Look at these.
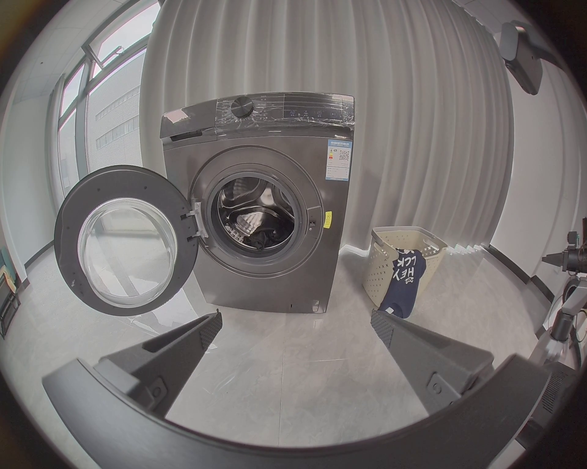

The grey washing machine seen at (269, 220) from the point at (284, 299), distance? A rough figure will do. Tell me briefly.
Roughly 14 inches in a straight line.
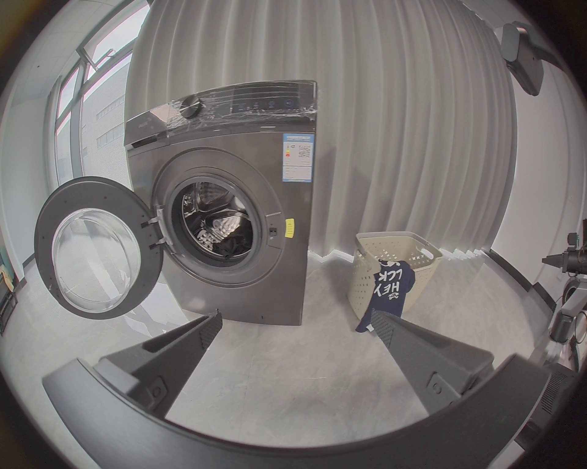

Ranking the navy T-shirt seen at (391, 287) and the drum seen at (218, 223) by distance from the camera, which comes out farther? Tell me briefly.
The drum is the more distant one.
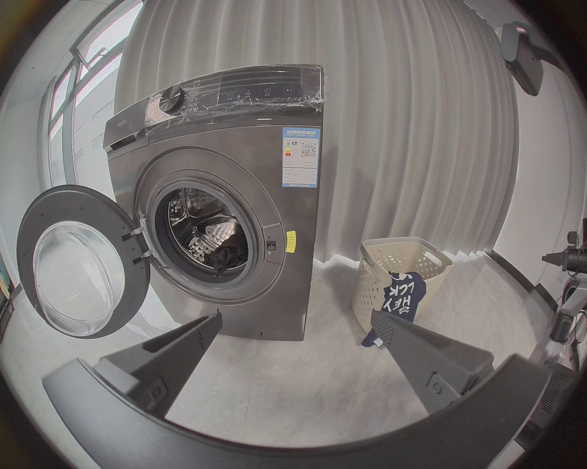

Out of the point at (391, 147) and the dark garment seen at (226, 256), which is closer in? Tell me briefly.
It's the dark garment seen at (226, 256).
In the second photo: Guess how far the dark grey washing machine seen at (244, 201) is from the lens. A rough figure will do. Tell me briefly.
The depth is 15 inches.
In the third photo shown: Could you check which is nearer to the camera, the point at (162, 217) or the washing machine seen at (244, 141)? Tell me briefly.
The washing machine seen at (244, 141) sits closer.
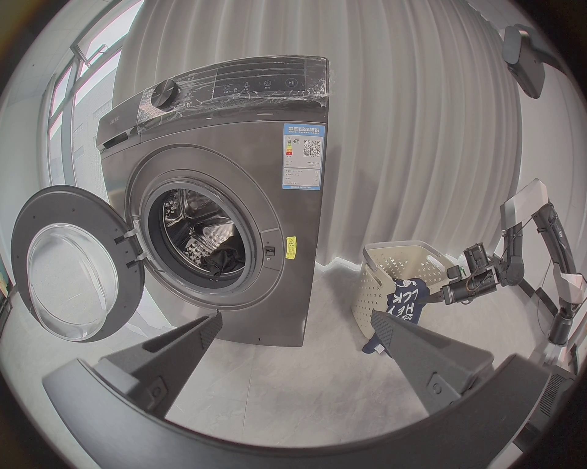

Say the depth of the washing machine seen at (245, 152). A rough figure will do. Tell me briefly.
Its depth is about 10 inches.
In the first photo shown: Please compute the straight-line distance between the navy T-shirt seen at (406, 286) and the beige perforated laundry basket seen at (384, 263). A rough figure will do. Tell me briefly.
About 6 inches.
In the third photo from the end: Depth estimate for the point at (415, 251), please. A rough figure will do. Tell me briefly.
The camera is 27 inches from the point at (415, 251).
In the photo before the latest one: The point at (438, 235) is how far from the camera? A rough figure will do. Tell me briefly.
39 inches.
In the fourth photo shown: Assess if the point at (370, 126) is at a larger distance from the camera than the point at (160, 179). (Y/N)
Y.
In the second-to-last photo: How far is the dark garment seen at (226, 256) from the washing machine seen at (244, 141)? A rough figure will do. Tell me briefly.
About 15 inches, straight-line.
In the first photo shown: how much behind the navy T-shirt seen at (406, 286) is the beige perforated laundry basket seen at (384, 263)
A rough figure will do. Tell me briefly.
It's 4 inches deeper.
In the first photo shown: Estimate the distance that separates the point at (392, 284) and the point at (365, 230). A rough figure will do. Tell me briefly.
~24 inches
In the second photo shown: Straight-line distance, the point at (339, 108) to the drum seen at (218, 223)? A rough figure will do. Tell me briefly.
Estimated: 34 inches.
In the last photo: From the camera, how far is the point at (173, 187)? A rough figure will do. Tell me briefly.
11 inches or so.
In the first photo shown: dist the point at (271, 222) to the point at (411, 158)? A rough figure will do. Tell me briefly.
About 39 inches, straight-line.
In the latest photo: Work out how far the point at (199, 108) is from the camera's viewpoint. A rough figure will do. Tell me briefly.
It's roughly 8 inches from the lens.
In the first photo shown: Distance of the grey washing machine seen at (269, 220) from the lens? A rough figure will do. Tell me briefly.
Somewhere near 30 inches.
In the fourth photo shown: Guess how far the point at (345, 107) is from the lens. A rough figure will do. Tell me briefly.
23 inches, roughly.
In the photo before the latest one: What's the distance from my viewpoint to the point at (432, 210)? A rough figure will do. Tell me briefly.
Somewhere near 35 inches.
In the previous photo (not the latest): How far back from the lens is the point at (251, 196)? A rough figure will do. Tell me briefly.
The point at (251, 196) sits about 12 inches away.
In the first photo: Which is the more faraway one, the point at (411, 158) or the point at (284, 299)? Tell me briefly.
The point at (411, 158).
